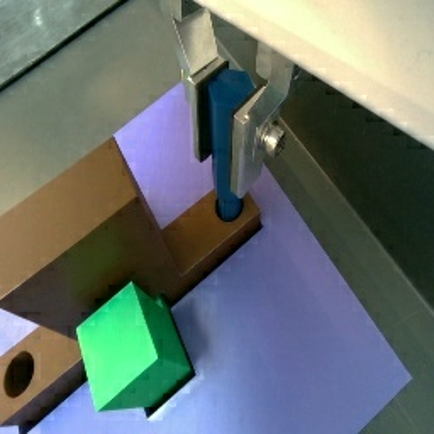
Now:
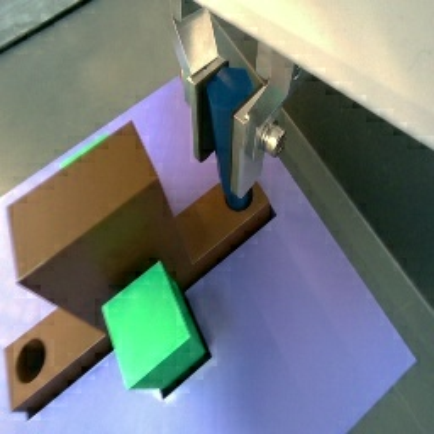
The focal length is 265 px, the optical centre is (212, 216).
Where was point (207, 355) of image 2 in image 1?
[192, 372]
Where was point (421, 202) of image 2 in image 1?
[420, 203]
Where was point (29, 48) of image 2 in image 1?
[35, 74]
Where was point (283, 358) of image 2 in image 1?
[270, 374]
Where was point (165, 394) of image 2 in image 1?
[151, 411]
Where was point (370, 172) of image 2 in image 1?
[366, 173]
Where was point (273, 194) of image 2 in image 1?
[261, 203]
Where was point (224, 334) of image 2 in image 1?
[209, 350]
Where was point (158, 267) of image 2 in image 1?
[131, 287]
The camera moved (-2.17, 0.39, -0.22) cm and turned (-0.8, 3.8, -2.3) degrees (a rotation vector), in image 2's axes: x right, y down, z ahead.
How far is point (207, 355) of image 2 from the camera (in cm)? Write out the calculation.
Match in image 1: (192, 372)
Lens distortion: small, but non-square pixels can throw off triangulation
Depth ≈ 16.1 cm
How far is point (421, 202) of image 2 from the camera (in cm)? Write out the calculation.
Match in image 1: (420, 203)
Lens distortion: small
Corrected for the turn = (420, 203) rotated by (0.8, -3.8, 2.3) degrees = (393, 208)
Parallax in x = 393 - 421 = -28 px
Pixels from centre = 393 - 212 = 181 px
Depth = (focal length · move right - pixels from centre · move ahead) / parallax = (265 · (-2.17) - 181 · (-0.22)) / (-28) = (-575.05 - (-39.82)) / (-28) = -535.23 / (-28) = 19.1 cm
